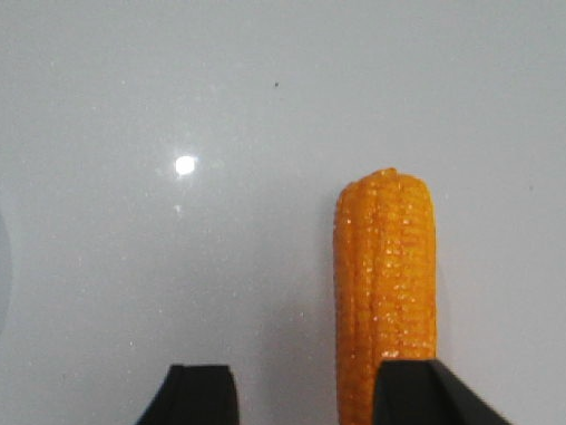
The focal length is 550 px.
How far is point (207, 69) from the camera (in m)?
0.31
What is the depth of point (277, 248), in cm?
26.8
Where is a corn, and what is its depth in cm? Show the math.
Location: (384, 233)
Opposite edges: (337, 343), (435, 341)
Size in pixels = sqrt((435 - 337)^2 + (343 - 341)^2) = 98 px
True size ≈ 3.8 cm
Distance = focal length * true size / size in pixels = 550 * 3.8 / 98 = 21.3 cm
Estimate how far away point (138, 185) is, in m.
0.28
